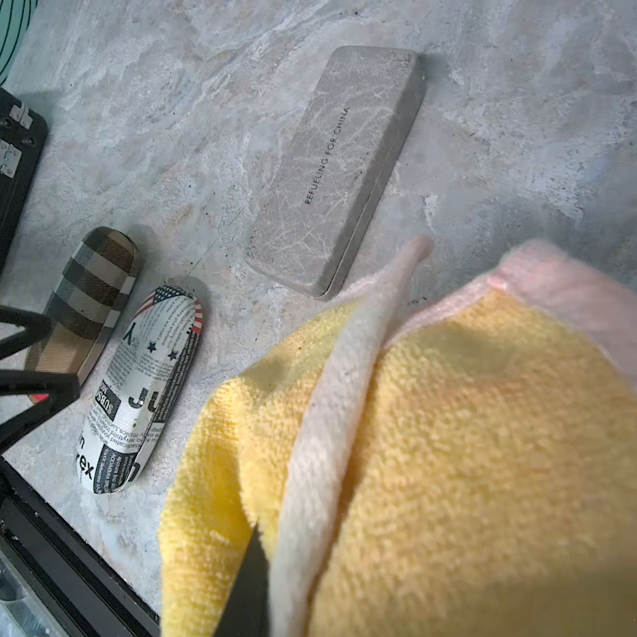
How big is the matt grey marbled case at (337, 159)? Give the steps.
Physical span ≈ 16.5 cm
Edge pixels: (283, 284), (387, 48)
Span in pixels = √((387 - 283)² + (284 - 48)²) = 258 px
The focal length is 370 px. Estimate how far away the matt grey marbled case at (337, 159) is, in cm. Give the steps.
Distance from the camera = focal length × physical span / span in pixels = 370 × 16.5 / 258 = 23.7 cm
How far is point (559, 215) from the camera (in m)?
0.222
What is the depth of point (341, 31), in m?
0.316
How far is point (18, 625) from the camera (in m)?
0.323
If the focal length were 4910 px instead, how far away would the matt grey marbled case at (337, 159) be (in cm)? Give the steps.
Distance from the camera = focal length × physical span / span in pixels = 4910 × 16.5 / 258 = 314.0 cm
